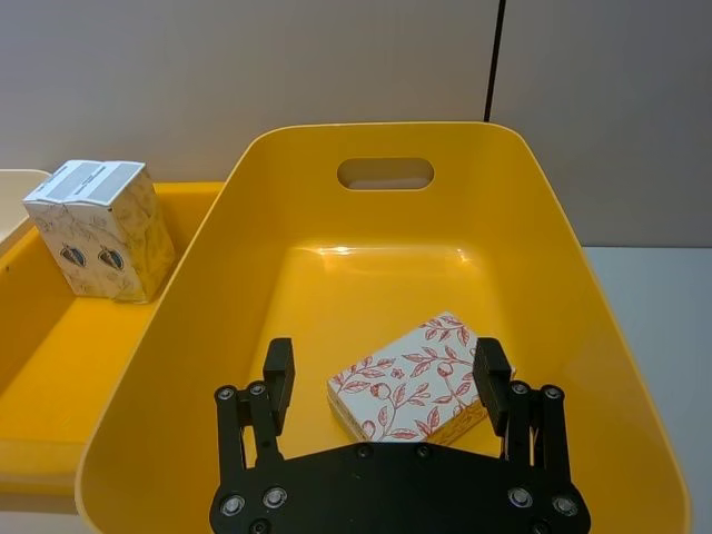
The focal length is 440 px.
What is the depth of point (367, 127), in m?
0.34
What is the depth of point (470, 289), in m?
0.37
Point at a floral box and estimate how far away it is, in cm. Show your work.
Location: (412, 382)
Edges: (388, 344), (438, 431)
Span in the image = sqrt((438 - 388)^2 + (431 - 344)^2) = 100 px
Real span ≈ 6.2 cm
Distance = focal length * real span / span in the image = 440 * 6.2 / 100 = 27.3 cm
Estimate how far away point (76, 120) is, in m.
0.36
